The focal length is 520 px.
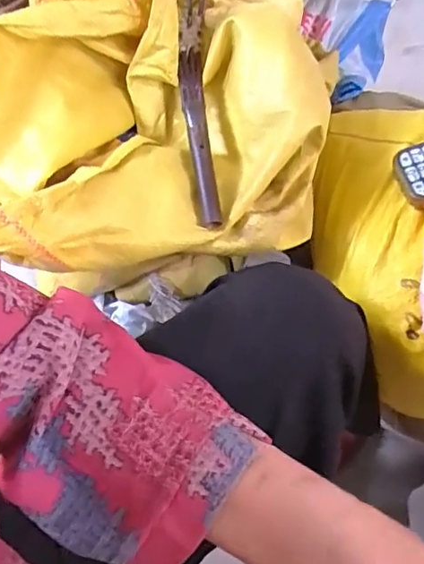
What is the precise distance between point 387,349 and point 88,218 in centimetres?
27.1

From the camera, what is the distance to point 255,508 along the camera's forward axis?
268 millimetres

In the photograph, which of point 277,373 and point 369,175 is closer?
point 277,373

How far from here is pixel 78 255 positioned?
1.298 ft

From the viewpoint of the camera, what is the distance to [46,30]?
0.413 metres

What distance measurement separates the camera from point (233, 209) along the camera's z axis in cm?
43.3

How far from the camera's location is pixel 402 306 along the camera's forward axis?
0.426m

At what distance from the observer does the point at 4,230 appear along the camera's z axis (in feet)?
1.185

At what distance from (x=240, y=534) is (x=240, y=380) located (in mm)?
153

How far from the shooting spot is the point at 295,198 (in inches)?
17.32

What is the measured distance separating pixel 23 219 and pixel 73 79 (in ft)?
0.505

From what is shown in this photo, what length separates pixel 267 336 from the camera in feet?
1.289

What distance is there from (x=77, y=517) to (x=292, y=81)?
37.8cm

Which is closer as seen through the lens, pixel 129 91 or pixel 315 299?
pixel 315 299

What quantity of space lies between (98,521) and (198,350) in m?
0.144

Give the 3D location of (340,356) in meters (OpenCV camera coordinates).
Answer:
(0.095, 0.055, 0.386)

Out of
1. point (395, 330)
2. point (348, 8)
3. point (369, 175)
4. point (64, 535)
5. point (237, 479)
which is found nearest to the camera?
point (237, 479)

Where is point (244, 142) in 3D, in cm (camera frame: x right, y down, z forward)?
(2.8, -12.1, 44.6)

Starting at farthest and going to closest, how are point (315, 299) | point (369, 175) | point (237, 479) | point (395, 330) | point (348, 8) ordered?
point (348, 8) > point (369, 175) > point (395, 330) > point (315, 299) > point (237, 479)

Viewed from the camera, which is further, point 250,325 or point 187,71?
point 187,71

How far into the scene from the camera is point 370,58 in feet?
2.438

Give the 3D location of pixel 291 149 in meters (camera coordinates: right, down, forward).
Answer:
(0.065, -0.109, 0.422)

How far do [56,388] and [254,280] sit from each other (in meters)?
0.153
